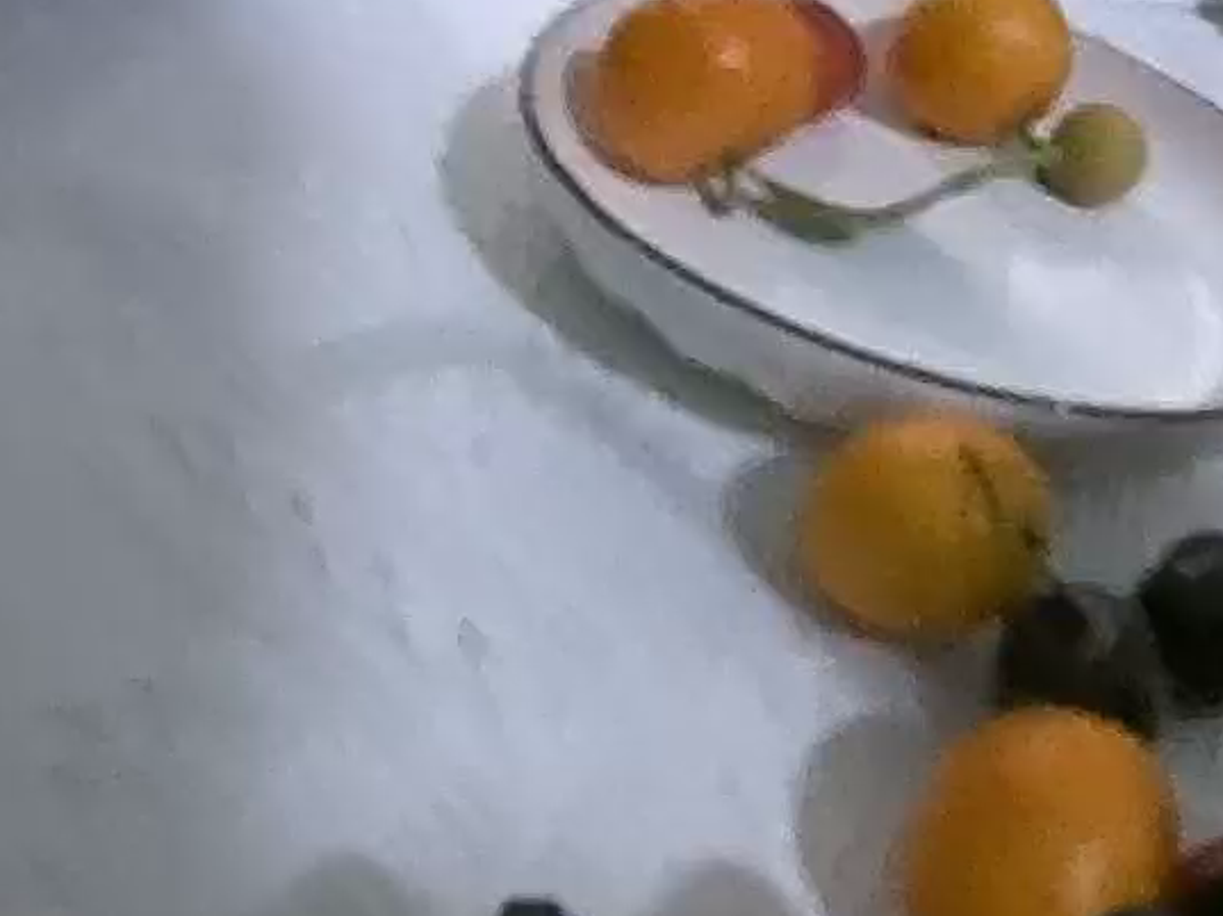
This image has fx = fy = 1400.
To get the dark fruit seen at (1217, 600) out of the picture by the longest sideways route, do I slide it right or left?
left

For the slowest grab of the white plate seen at (1178, 313), should the gripper parked at the left or right edge of the picture be used?
left

Imagine looking back at the camera from the far side of the scene. Would the dark fruit seen at (1217, 600) be on your left or right compared to the yellow-brown round fruit seen at (925, 518)?
left

From the middle of the image, which direction, right or left, should a sideways sweep go so that it meets the yellow-brown round fruit seen at (925, 518) on its way to the border?
right

